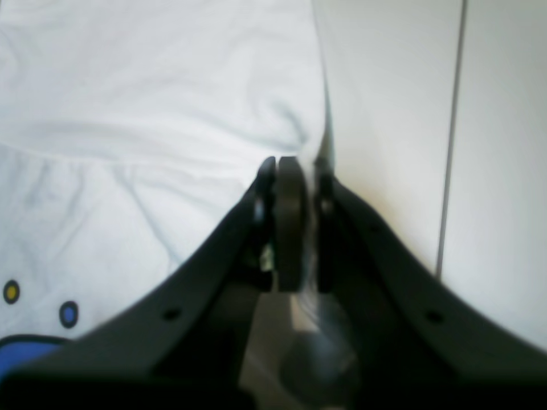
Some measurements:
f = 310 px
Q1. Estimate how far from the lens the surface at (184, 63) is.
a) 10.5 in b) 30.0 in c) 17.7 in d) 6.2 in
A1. d

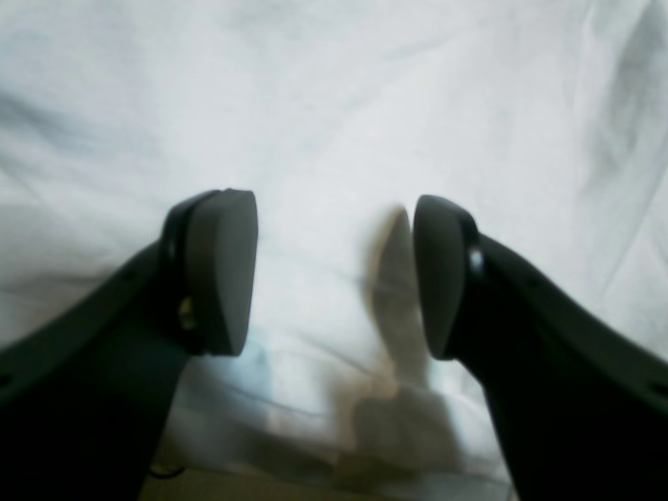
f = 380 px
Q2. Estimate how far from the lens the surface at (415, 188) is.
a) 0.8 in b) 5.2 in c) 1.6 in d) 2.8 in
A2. b

